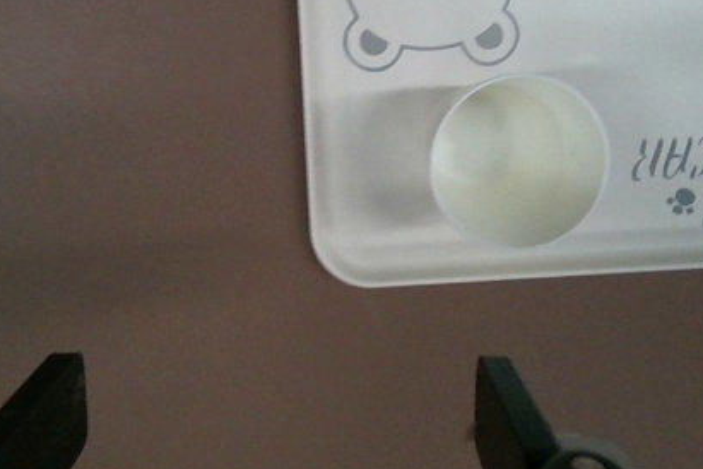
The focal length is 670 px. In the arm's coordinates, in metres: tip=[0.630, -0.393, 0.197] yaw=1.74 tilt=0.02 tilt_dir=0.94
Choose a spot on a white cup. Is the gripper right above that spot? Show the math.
White cup: pixel (519, 154)
Where the gripper would land: (298, 214)
Gap right in the image ≈ 0.122 m
Gap up in the image ≈ 0.032 m
Image right, in the arm's axes = (cos(yaw), sin(yaw)) = (cos(1.74), sin(1.74)) = (-0.168, 0.986)
Image up, in the arm's axes = (-sin(yaw), cos(yaw)) = (-0.986, -0.168)
Move = gap right × image right + gap up × image up = 0.122 × (-0.168, 0.986) + 0.032 × (-0.986, -0.168) = (-0.052, 0.115) m
New position = tip + move = (0.630, -0.393) + (-0.052, 0.115) = (0.578, -0.278) m
Distance to move = √((-0.052)² + 0.115²) = 0.126 m
Lined up (within 0.02 m)? 0.126 ≥ 0.02, so no
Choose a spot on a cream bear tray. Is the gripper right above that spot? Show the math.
Cream bear tray: pixel (580, 64)
Where the gripper would land: (298, 214)
Gap right in the image ≈ 0.155 m
Gap up in the image ≈ 0.080 m
Image right, in the arm's axes = (cos(yaw), sin(yaw)) = (cos(1.74), sin(1.74)) = (-0.168, 0.986)
Image up, in the arm's axes = (-sin(yaw), cos(yaw)) = (-0.986, -0.168)
Move = gap right × image right + gap up × image up = 0.155 × (-0.168, 0.986) + 0.080 × (-0.986, -0.168) = (-0.105, 0.139) m
New position = tip + move = (0.630, -0.393) + (-0.105, 0.139) = (0.525, -0.254) m
Distance to move = √((-0.105)² + 0.139²) = 0.174 m
Lined up (within 0.02 m)? 0.174 ≥ 0.02, so no
